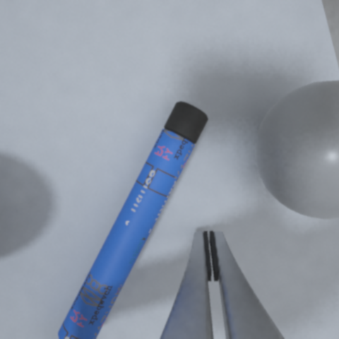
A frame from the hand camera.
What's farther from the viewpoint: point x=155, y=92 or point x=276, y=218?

Point x=276, y=218 is more distant.

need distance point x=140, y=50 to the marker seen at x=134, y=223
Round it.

The distance is about 7 cm.

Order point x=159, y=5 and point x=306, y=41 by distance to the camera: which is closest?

Pretty sure it's point x=159, y=5.

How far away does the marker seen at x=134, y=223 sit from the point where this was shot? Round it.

I'd say 11 cm.

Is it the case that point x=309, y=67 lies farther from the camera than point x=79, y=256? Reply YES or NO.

YES

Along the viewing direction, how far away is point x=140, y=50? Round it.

About 12 cm.

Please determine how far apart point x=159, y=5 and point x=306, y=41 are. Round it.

About 7 cm apart.

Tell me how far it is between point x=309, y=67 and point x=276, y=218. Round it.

About 8 cm apart.

